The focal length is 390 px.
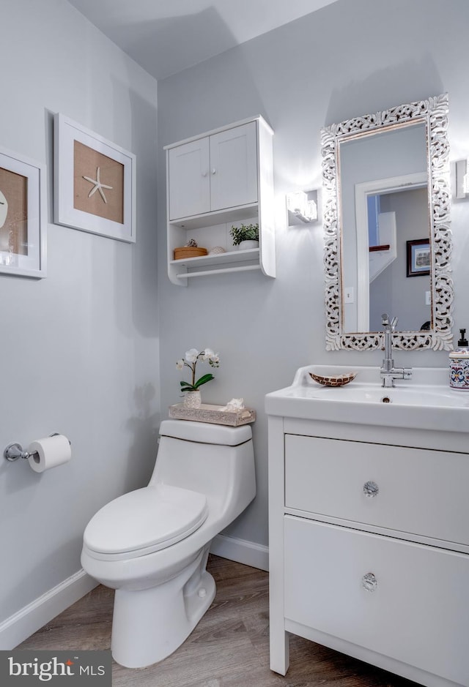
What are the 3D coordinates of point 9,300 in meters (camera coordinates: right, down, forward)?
(-0.84, -0.16, 1.46)

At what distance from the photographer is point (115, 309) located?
1944 millimetres

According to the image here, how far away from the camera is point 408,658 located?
1.11m

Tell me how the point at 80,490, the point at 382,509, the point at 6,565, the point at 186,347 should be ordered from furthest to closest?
the point at 186,347 → the point at 80,490 → the point at 6,565 → the point at 382,509

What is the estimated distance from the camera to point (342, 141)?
5.45 feet

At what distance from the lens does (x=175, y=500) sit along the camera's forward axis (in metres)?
1.54

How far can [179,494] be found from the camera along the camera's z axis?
5.24 ft

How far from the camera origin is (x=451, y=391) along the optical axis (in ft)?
4.57

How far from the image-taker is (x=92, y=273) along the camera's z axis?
1818 millimetres

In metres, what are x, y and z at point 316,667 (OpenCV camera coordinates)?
(0.28, 1.11, 1.32)

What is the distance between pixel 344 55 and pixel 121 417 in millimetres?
1951

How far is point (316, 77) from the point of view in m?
1.74

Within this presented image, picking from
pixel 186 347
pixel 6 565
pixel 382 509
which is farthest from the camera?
pixel 186 347

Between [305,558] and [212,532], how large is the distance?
413mm

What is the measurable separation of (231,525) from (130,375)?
93 cm

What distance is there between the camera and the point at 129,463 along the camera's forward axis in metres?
2.01

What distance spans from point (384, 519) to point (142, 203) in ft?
6.18

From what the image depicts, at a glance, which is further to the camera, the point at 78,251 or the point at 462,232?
the point at 78,251

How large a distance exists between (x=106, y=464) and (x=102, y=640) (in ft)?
2.25

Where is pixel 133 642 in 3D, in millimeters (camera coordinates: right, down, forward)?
(-345, 1024, 1331)

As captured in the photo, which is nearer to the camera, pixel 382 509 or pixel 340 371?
pixel 382 509

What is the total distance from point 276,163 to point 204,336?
920 mm

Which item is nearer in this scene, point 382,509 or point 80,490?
point 382,509
